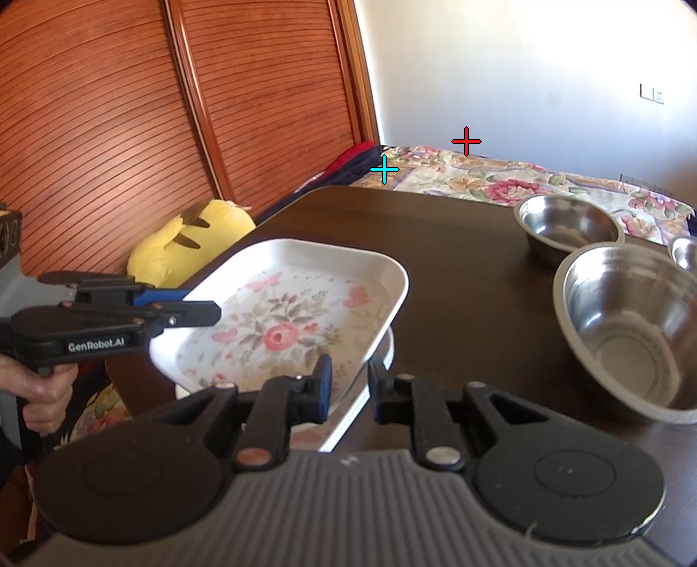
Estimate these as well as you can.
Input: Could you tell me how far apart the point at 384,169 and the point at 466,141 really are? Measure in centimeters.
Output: About 104.8 cm
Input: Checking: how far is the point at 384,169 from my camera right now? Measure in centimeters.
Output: About 123.9 cm
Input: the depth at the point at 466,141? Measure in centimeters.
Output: About 190.4 cm
